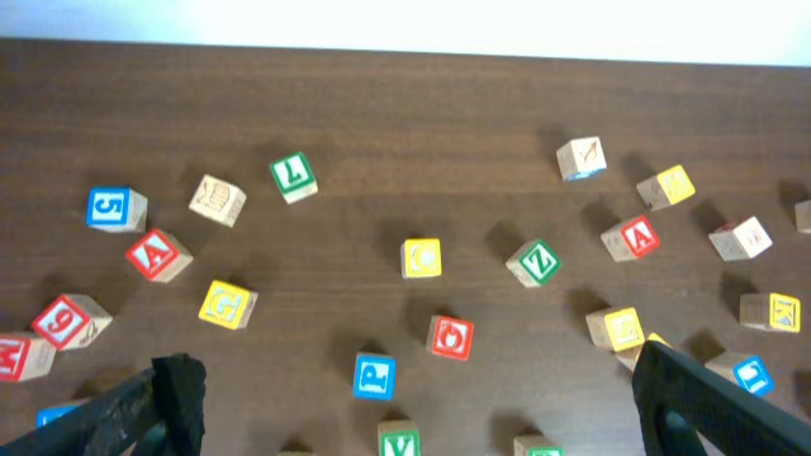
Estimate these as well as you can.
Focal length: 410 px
**Question:** If the arm was aimed at the yellow block at pixel [226, 298] but stopped at the yellow cube at pixel [421, 257], on which side of its target did it miss, left or right?
**Answer:** right

**Question:** From the camera's view, which side of the gripper is the yellow block at pixel [226, 298] on, right or left?
**Answer:** left

**Question:** Tearing strips off a print of this image starting at its top, which of the red-faced cube at pixel [449, 343] or the yellow cube at pixel [421, 257] is torn away first?
**Answer:** the yellow cube

